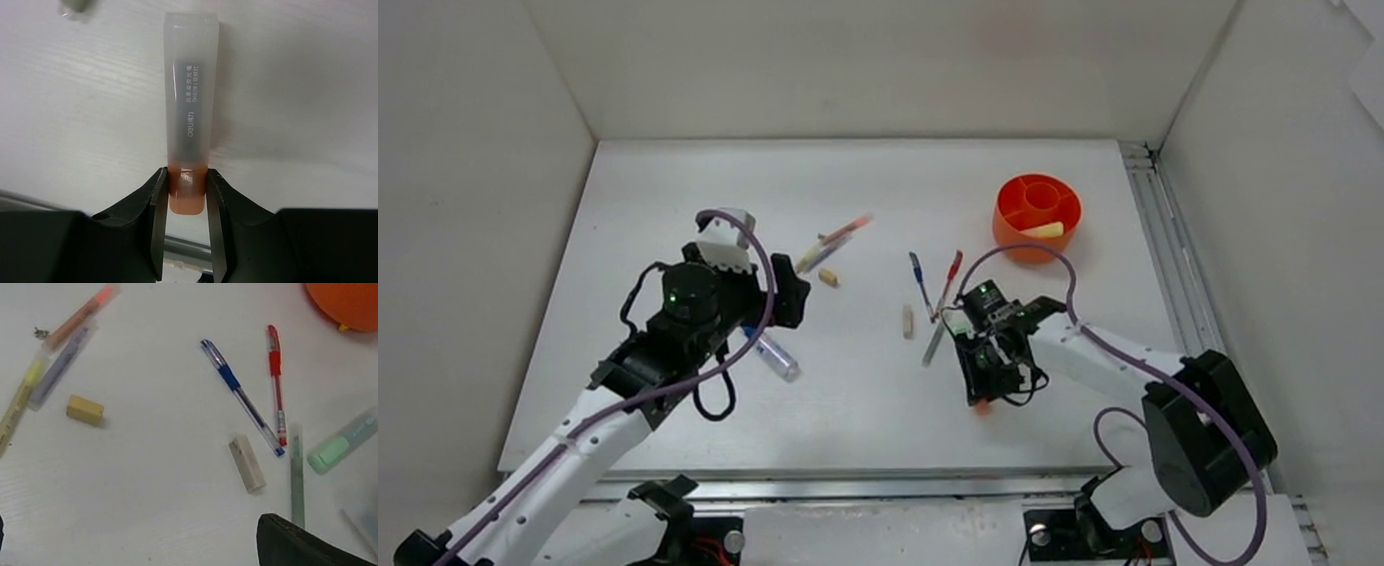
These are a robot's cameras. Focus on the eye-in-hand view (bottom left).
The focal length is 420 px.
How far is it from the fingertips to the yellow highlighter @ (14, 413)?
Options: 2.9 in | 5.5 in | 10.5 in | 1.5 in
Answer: 10.5 in
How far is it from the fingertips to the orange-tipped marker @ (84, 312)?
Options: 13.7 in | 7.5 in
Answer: 13.7 in
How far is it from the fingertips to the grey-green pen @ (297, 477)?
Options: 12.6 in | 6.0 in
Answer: 12.6 in
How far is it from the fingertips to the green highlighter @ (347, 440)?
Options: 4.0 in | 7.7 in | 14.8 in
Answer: 14.8 in
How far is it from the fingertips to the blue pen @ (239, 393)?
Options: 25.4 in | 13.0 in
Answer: 13.0 in
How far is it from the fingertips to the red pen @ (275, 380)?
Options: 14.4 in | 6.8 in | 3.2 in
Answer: 14.4 in
